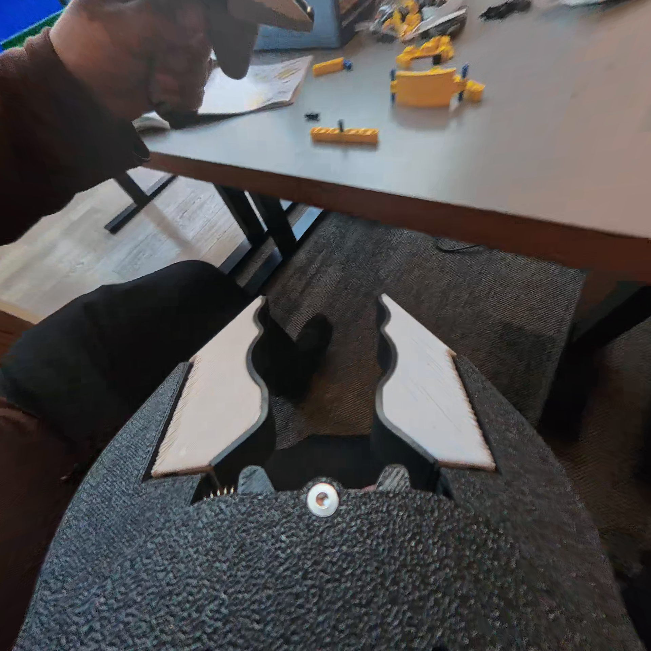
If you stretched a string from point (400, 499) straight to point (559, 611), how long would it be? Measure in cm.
2.5 cm
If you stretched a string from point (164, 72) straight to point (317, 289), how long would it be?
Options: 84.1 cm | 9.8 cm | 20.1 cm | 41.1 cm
84.1 cm
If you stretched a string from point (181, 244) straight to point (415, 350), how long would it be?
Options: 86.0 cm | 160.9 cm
160.9 cm
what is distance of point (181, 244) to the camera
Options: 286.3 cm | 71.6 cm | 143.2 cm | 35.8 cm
143.2 cm
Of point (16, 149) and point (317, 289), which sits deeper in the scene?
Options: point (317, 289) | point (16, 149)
point (317, 289)
